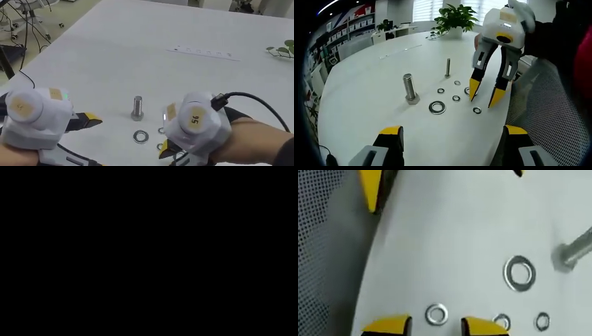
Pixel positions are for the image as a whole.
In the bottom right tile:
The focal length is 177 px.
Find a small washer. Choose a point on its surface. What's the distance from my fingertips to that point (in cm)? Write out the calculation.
Where the fingertips would meet: at (433, 322), depth ~ 12.5 cm
Small washer: at (437, 314), depth ~ 14.0 cm
Ahead = object depth - fingertip depth = 14.0 - 12.5 = 1.5 cm
Right of the fingertips ~ 0.3 cm
Down from the fingertips ~ -0.1 cm
Total distance = sqrt(ahead**2 + right**2 + down**2) = sqrt(1.5**2 + 0.3**2 + (-0.1)**2) = 1.5 cm
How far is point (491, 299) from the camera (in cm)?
14.4
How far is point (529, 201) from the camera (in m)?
0.193
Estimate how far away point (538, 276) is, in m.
0.151
